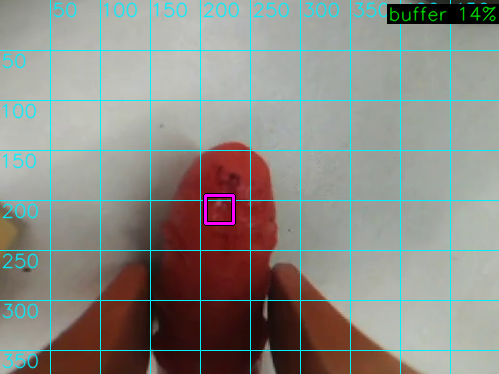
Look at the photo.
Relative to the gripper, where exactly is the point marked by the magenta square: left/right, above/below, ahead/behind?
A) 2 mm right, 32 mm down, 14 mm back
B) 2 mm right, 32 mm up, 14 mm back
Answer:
B
